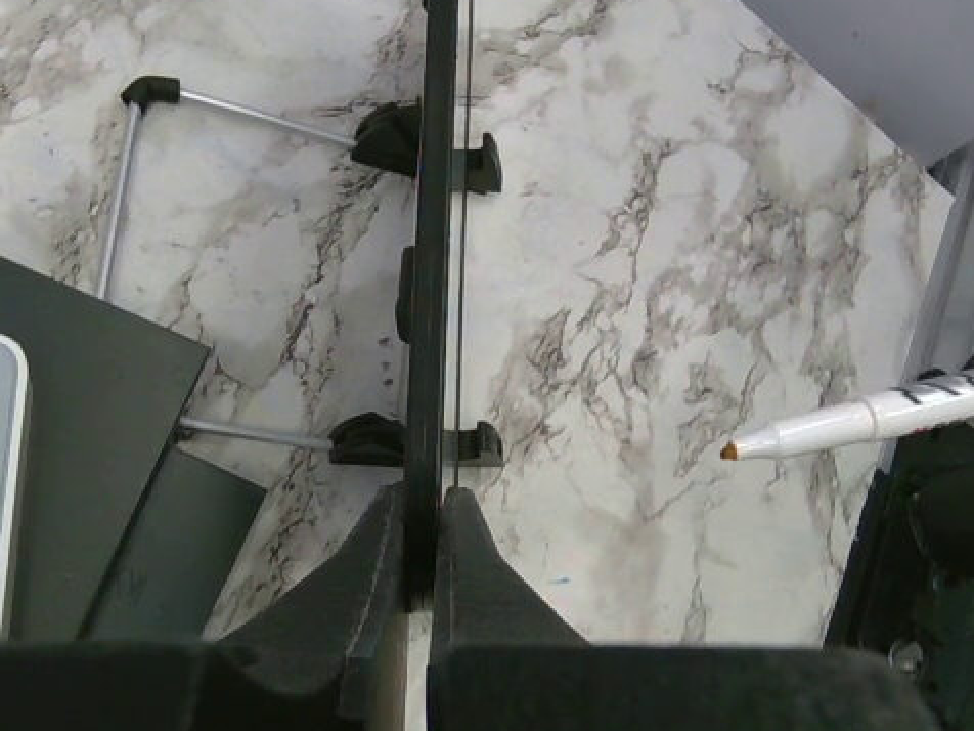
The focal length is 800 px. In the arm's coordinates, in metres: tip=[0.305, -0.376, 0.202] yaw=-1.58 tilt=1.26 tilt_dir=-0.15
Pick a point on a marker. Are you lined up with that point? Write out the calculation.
Marker: pixel (942, 400)
Going straight down, the gripper lands at: (259, 609)
Gap right in the picture: about 0.096 m
Gap up in the picture: about 0.022 m
Picture right, in the arm's axes = (cos(yaw), sin(yaw)) = (cos(-1.58), sin(-1.58)) = (-0.009, -1.000)
Picture up, in the arm's axes = (-sin(yaw), cos(yaw)) = (1.000, -0.009)
Move = gap right * picture right + gap up * picture up = 0.096 * (-0.009, -1.000) + 0.022 * (1.000, -0.009) = (0.021, -0.096) m
Goal = tip + move = (0.305, -0.376) + (0.021, -0.096) = (0.326, -0.472) m
Distance to move = sqrt(0.021^2 + (-0.096)^2) = 0.098 m
Lined up (within 0.02 m)? 0.098 >= 0.02, so no
